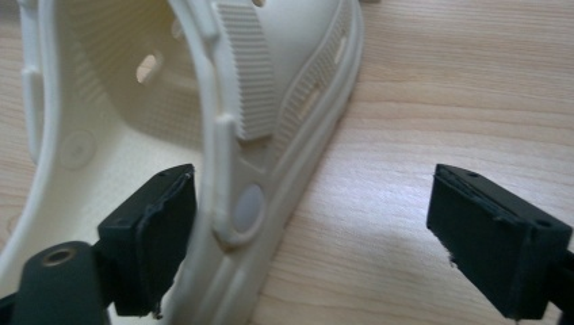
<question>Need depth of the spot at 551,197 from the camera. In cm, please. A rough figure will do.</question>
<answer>13 centimeters</answer>
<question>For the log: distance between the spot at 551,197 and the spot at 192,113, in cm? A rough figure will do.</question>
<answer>19 centimeters</answer>
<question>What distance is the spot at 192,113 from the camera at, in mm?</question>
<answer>179 millimeters</answer>
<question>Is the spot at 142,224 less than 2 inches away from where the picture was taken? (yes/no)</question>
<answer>no</answer>
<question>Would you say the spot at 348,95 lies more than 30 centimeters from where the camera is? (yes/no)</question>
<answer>no</answer>
